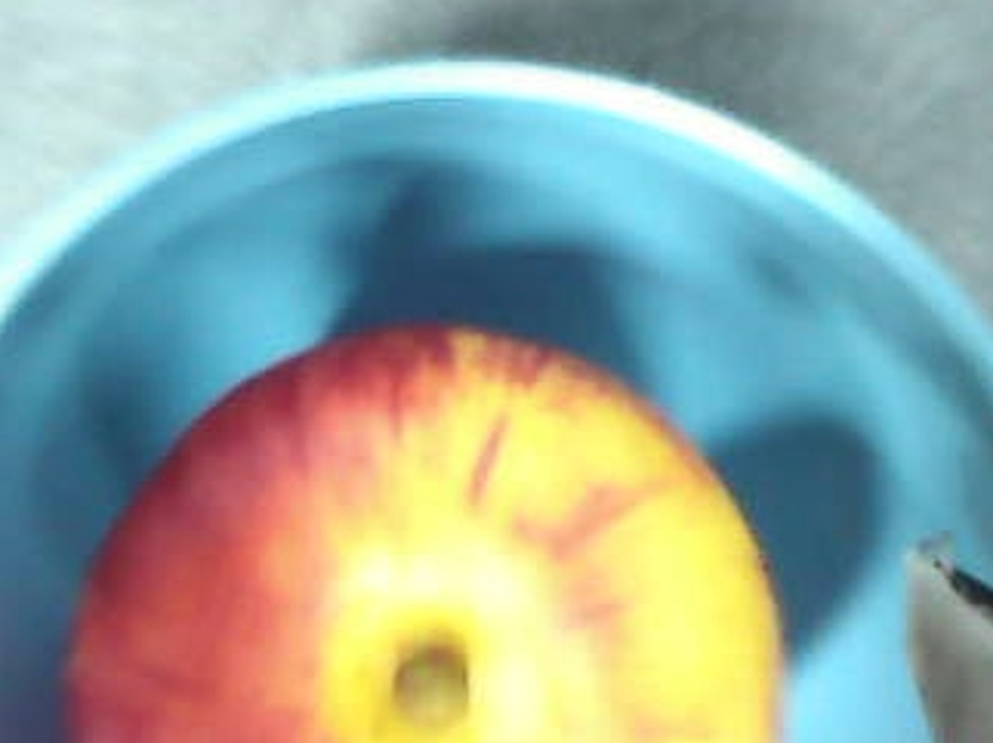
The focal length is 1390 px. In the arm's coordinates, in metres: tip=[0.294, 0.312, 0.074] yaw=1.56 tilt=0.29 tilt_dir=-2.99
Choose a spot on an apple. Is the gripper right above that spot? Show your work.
Apple: pixel (427, 670)
Spot straight below the gripper: (461, 597)
Error right in the image ≈ -0.003 m
Error up in the image ≈ -0.004 m
Image right, in the arm's axes = (cos(yaw), sin(yaw)) = (cos(1.56), sin(1.56)) = (0.011, 1.000)
Image up, in the arm's axes = (-sin(yaw), cos(yaw)) = (-1.000, 0.011)
Move = error right × image right + error up × image up = -0.003 × (0.011, 1.000) + (-0.004) × (-1.000, 0.011) = (0.004, -0.003) m
New position = tip + move = (0.294, 0.312) + (0.004, -0.003) = (0.298, 0.309) m
Length of the move = √(0.004² + (-0.003)²) = 0.005 m
Lined up (within 0.02 m)? 0.005 < 0.02, so yes
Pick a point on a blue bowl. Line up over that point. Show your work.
Blue bowl: pixel (599, 217)
Spot straight below the gripper: (461, 597)
Error right in the image ≈ 0.015 m
Error up in the image ≈ 0.037 m
Image right, in the arm's axes = (cos(yaw), sin(yaw)) = (cos(1.56), sin(1.56)) = (0.011, 1.000)
Image up, in the arm's axes = (-sin(yaw), cos(yaw)) = (-1.000, 0.011)
Move = error right × image right + error up × image up = 0.015 × (0.011, 1.000) + 0.037 × (-1.000, 0.011) = (-0.037, 0.015) m
New position = tip + move = (0.294, 0.312) + (-0.037, 0.015) = (0.257, 0.327) m
Length of the move = √((-0.037)² + 0.015²) = 0.040 m
Lined up already (within 0.02 m)? 0.040 ≥ 0.02, so no
